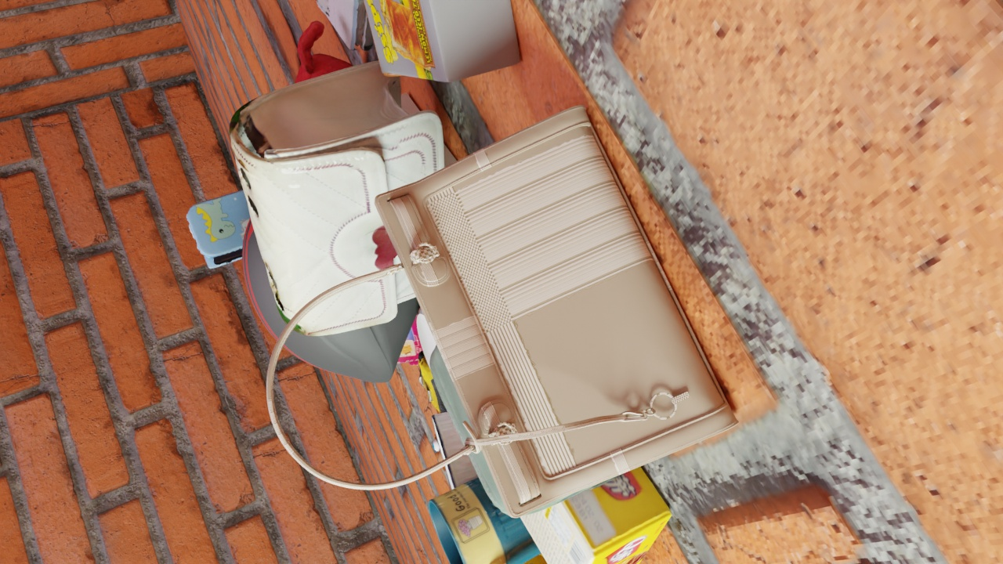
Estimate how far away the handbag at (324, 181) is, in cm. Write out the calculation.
Endpoints: (337, 70), (337, 334)
Real size ≈ 20.4 cm
Size in the image = 334 − 70 = 264 px
Focal length ≈ 720 px
Depth = focal length × real size / size in the image = 720 × 20.4 / 264 = 55.6 cm
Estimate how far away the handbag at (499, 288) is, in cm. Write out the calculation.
Endpoints: (274, 431), (657, 255)
Real size ≈ 20.4 cm
Size in the image = √((657 − 274)² + (431 − 255)²) = 422 px
Depth = focal length × real size / size in the image = 720 × 20.4 / 422 = 34.8 cm
